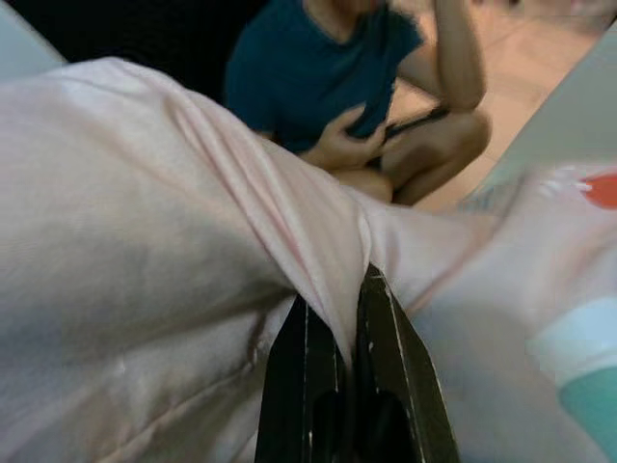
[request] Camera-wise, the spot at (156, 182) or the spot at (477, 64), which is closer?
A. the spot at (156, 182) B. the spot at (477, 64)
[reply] A
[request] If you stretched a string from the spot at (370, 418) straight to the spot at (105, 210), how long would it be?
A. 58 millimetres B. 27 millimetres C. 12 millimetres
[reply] A
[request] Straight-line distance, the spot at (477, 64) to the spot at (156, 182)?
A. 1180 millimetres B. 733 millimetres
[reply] B
